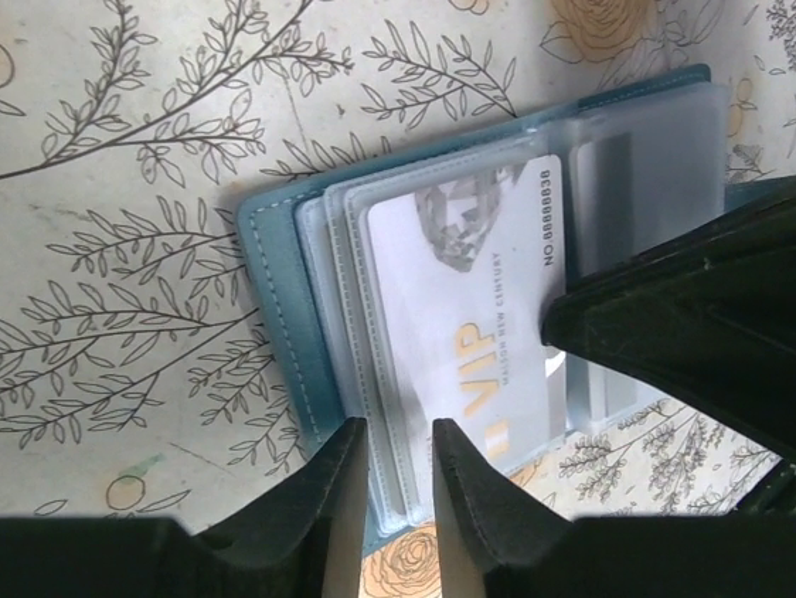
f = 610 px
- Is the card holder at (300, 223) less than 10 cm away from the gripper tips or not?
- yep
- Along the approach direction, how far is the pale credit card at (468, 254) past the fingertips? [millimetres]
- About 33 mm along the axis.
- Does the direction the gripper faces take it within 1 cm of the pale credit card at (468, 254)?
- nope
